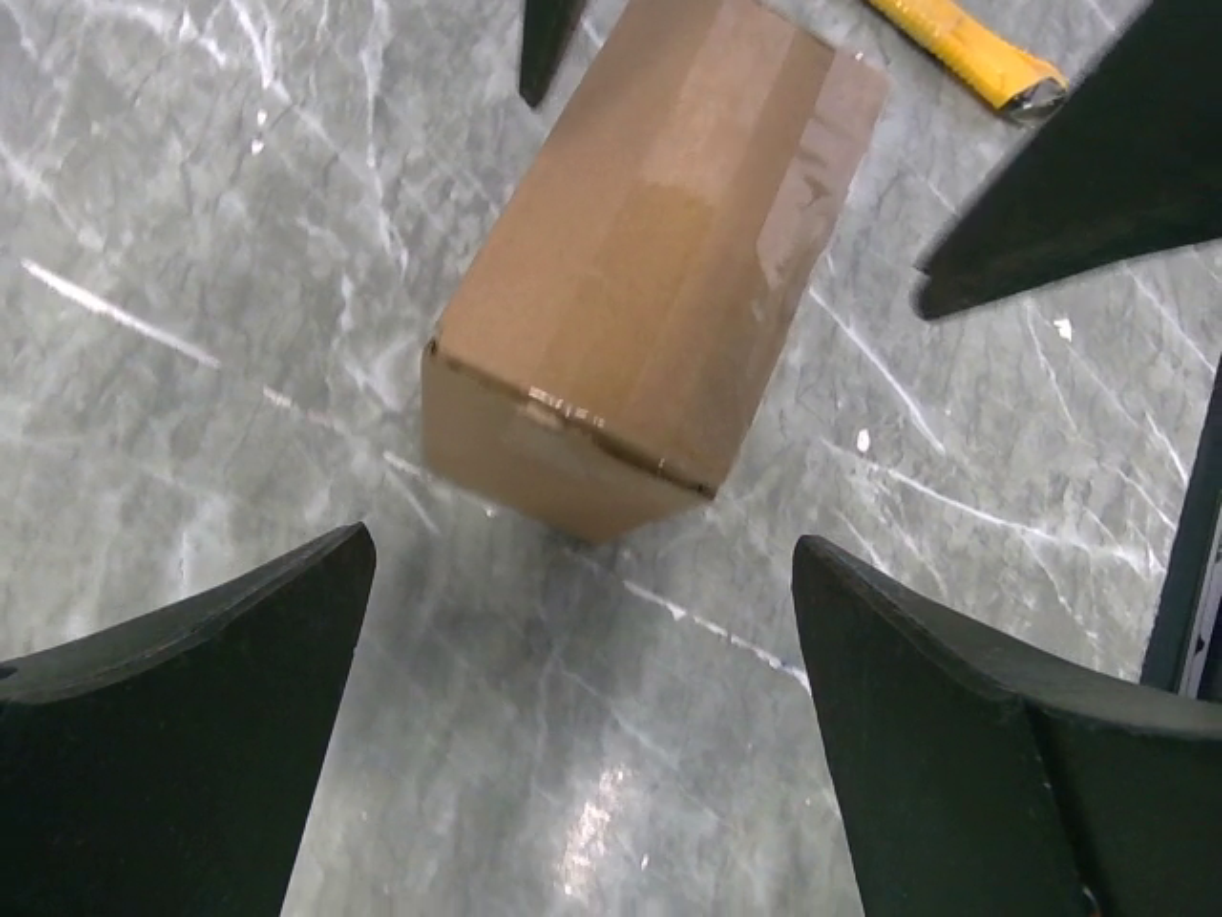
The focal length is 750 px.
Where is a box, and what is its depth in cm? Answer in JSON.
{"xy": [600, 358], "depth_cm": 14.0}
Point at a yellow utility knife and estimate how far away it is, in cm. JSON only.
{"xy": [1020, 85], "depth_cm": 29.8}
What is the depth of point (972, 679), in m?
0.08
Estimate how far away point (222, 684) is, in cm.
9.4
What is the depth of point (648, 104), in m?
0.15
